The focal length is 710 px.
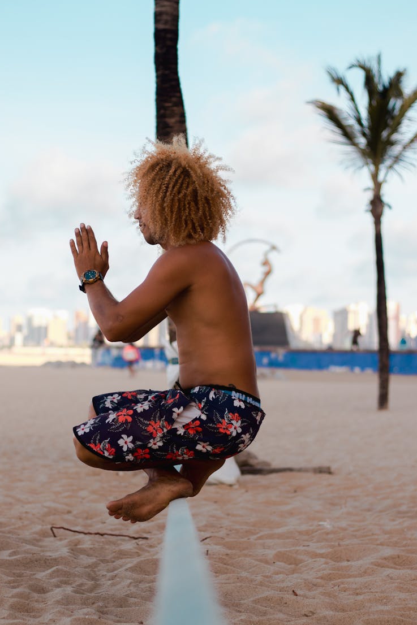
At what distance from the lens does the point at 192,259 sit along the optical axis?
255 cm

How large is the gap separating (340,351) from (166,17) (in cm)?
2562

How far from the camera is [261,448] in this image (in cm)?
998

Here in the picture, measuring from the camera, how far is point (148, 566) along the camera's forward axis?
426 centimetres

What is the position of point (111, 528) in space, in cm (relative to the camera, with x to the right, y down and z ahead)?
(-73, 162, 532)

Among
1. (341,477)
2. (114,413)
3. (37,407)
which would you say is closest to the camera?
(114,413)

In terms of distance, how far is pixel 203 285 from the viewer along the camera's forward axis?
2.57m

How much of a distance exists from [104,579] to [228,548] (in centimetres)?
104

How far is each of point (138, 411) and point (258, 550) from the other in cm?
260

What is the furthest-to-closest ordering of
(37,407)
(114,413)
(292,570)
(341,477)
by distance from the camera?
(37,407)
(341,477)
(292,570)
(114,413)

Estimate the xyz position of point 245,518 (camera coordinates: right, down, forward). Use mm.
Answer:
(297, 1643, 5660)

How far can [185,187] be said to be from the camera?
2631mm

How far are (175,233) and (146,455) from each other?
0.81 meters

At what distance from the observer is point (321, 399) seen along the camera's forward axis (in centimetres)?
1872

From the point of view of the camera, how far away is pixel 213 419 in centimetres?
245

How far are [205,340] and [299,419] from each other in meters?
11.6

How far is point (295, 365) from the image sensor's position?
32.7 metres

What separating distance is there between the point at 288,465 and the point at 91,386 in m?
14.4

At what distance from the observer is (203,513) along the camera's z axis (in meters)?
5.80

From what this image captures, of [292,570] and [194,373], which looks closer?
[194,373]

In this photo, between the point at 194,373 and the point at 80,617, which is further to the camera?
the point at 80,617

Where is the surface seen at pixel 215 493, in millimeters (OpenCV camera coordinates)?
(69, 1701, 6683)

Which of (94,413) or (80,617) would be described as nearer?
(94,413)
